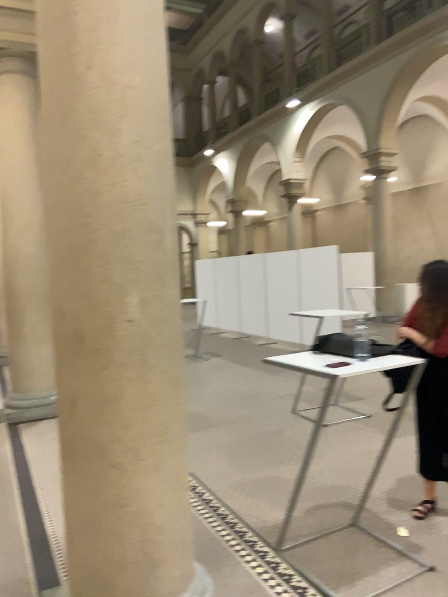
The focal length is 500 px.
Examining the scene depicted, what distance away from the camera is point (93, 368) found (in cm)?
189

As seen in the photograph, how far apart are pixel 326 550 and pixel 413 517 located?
26.9 inches

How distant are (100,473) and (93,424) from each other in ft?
0.63

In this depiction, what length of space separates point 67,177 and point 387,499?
285 centimetres

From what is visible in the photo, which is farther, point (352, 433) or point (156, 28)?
point (352, 433)

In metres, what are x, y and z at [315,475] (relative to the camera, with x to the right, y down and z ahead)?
(0.69, 1.37, 3.72)

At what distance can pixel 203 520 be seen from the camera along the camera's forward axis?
3.07 metres

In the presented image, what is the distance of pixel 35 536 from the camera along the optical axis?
3023mm

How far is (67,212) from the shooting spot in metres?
1.87

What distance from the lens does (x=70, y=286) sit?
6.18 ft

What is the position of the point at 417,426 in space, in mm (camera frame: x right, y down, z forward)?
(1217, 844, 3115)

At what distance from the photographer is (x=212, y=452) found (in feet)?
14.1

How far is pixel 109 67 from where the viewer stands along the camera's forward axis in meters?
1.84

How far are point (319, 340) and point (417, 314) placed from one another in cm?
64

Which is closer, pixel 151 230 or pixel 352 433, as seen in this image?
pixel 151 230

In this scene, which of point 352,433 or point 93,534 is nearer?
point 93,534

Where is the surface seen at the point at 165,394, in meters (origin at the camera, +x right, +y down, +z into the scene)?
(-0.22, 0.40, 1.93)

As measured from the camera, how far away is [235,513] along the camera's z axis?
320cm

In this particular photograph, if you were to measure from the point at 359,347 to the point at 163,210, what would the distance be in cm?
148

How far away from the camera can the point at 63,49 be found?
186 cm

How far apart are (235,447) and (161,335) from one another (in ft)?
9.18
